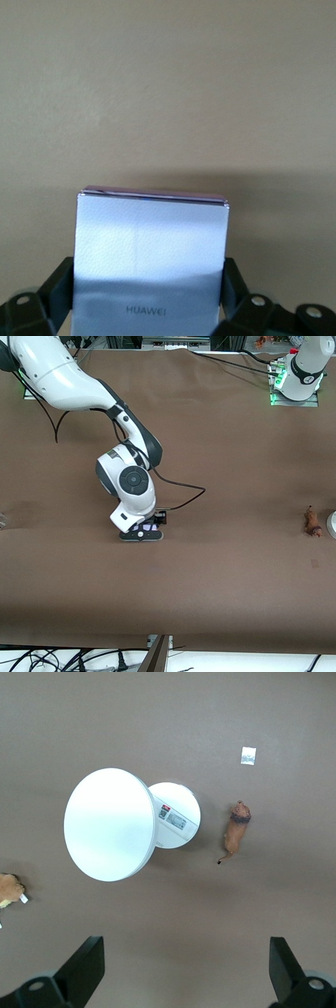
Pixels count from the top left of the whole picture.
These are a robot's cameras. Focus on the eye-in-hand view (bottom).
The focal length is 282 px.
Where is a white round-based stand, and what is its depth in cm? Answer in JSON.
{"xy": [127, 823], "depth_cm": 27.8}
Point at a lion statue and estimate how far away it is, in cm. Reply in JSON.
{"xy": [236, 833], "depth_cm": 47.8}
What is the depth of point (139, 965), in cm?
58.9
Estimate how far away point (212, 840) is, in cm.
53.7
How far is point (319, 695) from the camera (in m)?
0.485
